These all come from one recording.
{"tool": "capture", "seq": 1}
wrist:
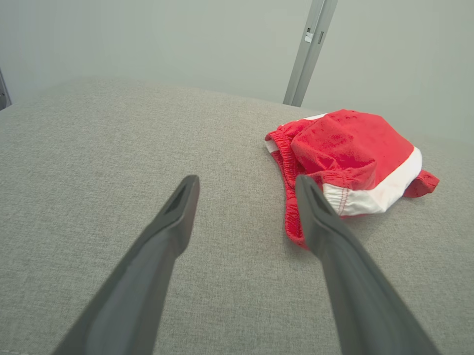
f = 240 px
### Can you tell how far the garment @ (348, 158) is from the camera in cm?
22.6

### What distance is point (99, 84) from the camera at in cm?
43.5

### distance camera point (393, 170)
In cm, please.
27.0

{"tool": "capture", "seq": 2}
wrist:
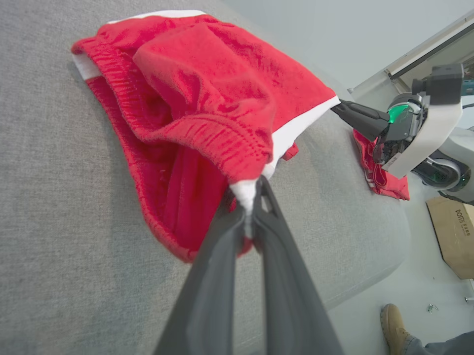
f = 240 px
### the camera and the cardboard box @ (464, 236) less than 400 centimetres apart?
yes

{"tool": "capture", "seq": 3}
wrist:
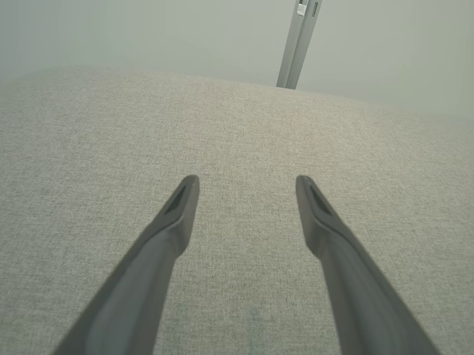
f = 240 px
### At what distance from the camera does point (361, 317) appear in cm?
5.6

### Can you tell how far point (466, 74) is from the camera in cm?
75.3

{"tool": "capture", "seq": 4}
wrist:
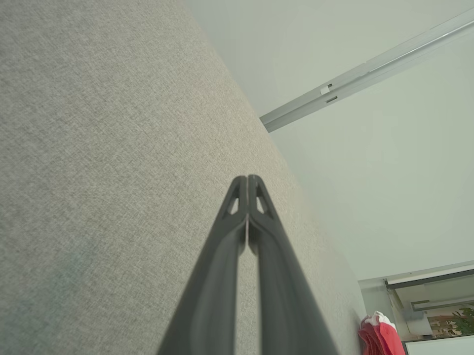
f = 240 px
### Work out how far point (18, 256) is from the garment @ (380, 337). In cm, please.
55.7

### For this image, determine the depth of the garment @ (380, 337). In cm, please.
43.5

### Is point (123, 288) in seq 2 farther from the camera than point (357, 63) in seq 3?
no

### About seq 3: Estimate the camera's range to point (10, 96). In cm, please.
31.0

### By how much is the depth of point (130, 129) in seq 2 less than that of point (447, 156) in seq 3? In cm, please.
15.0

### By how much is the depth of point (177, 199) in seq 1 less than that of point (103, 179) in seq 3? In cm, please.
12.3

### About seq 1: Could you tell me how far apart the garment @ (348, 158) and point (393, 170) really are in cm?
8.7

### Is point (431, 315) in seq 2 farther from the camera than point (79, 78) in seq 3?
yes

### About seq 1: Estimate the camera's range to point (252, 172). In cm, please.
28.8

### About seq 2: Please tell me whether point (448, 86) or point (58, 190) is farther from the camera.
point (448, 86)

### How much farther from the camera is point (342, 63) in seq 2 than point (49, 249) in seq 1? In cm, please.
81.7

